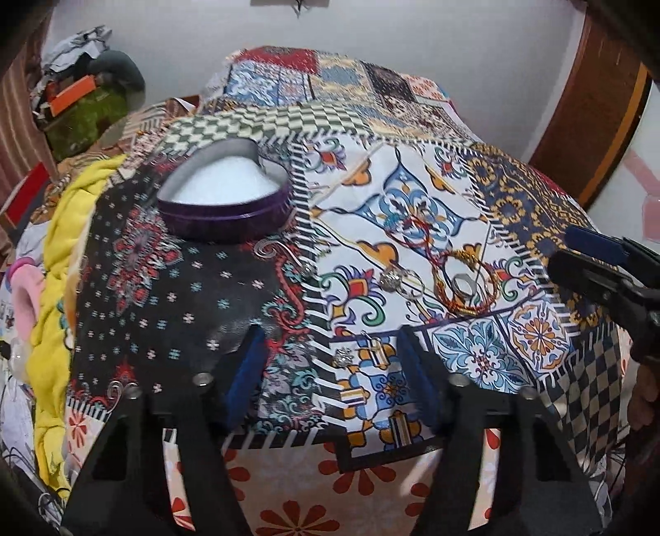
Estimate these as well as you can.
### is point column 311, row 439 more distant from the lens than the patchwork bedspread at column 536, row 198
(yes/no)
No.

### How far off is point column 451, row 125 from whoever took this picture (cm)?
56.1 cm or so.

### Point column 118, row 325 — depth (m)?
Looks like 0.136 m.

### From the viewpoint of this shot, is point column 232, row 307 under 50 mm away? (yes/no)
No.

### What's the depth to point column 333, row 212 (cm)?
I'd say 19.8 cm.

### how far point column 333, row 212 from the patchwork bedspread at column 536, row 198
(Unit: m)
roughly 0.237 m

